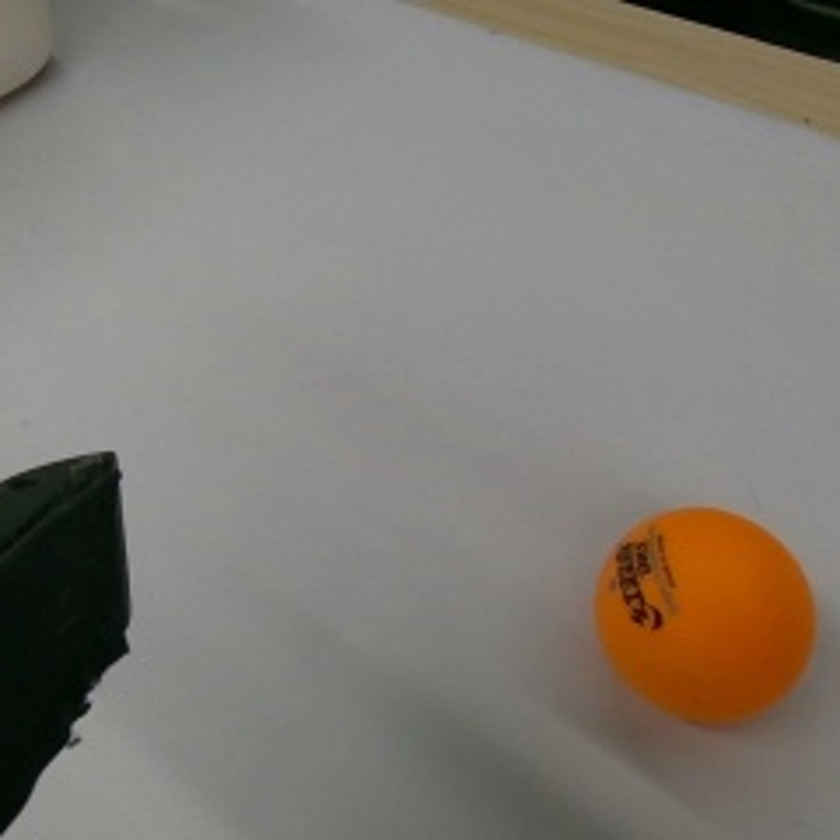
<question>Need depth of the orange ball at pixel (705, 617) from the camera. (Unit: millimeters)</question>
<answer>131 millimeters</answer>
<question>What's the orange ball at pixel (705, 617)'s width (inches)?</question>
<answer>1.5 inches</answer>
